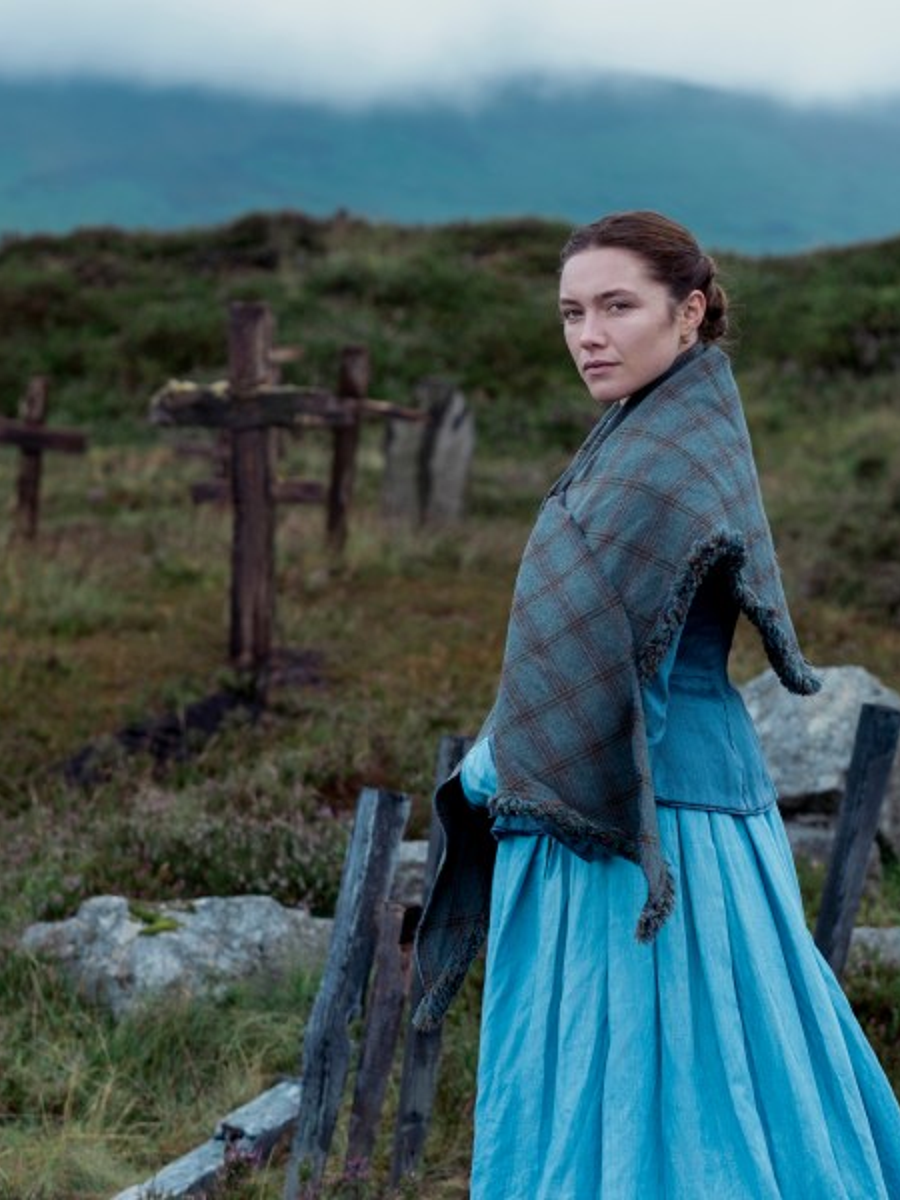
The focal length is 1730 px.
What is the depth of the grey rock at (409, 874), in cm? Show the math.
Edge pixels: (414, 840), (406, 908)
Physical span ≈ 24.6 cm
Span in pixels = √((414 - 406)² + (908 - 840)²) = 68 px
Depth = focal length · physical span / span in pixels = 1730 · 24.6 / 68 = 625.9 cm
